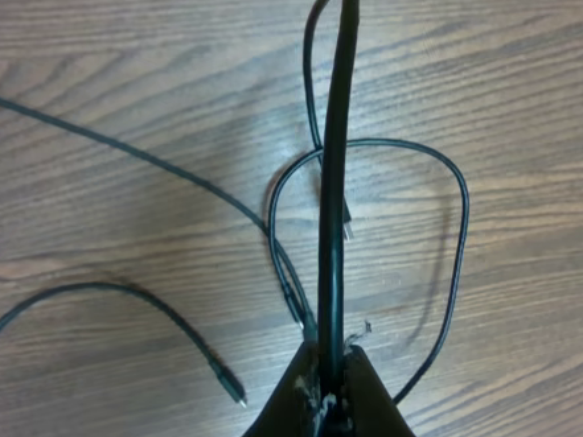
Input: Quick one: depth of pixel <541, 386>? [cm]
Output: 34.4 cm from the camera.
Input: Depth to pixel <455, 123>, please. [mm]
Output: It's about 313 mm away.
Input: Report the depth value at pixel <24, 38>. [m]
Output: 0.282 m, roughly.
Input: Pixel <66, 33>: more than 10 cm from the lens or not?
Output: Yes
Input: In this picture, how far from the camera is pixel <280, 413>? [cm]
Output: Close to 6.3 cm.
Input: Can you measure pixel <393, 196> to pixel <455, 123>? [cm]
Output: roughly 7.3 cm
